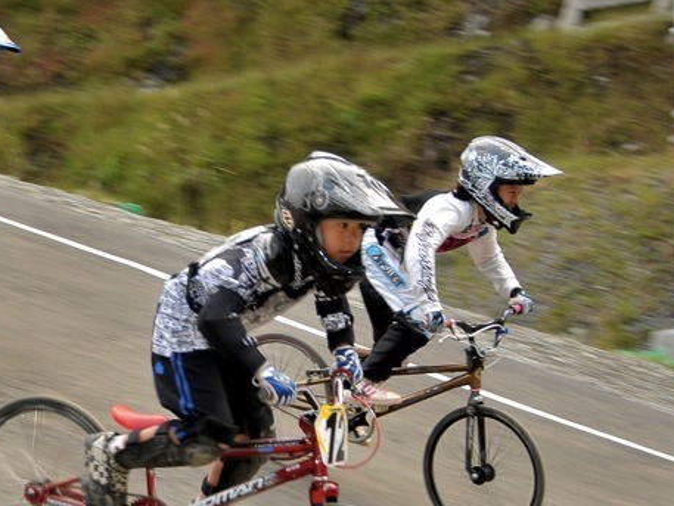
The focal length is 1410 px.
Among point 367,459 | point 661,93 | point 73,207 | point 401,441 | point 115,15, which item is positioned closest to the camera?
point 367,459

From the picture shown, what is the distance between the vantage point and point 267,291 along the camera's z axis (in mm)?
6126

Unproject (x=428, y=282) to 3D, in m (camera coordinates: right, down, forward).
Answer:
(0.54, 0.18, 8.47)

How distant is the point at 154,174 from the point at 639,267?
7743 millimetres

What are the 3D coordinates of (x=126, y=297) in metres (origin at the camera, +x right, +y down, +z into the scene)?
(-1.89, 0.39, 12.55)

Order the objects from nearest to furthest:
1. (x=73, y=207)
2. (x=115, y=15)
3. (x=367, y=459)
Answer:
(x=367, y=459) → (x=73, y=207) → (x=115, y=15)

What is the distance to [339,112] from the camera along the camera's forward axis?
71.0 ft

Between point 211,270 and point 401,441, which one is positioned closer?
point 211,270

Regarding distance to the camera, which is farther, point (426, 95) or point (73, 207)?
point (426, 95)

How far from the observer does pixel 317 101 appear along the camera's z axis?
22.0m

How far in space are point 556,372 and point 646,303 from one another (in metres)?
4.83

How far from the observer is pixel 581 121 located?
20.5 metres

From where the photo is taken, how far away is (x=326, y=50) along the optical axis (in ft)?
76.5

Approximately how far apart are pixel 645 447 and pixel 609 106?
10.2 metres

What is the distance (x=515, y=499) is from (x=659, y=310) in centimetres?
940

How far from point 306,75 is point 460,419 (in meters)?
14.5

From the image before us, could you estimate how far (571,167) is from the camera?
19641 millimetres

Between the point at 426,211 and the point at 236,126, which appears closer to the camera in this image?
the point at 426,211

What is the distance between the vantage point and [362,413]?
20.1ft

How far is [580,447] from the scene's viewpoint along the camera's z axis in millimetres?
10712

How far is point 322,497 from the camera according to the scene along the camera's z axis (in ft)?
18.9

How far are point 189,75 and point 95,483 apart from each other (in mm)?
18232

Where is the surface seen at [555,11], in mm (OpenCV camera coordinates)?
(3320, -3702, 22454)
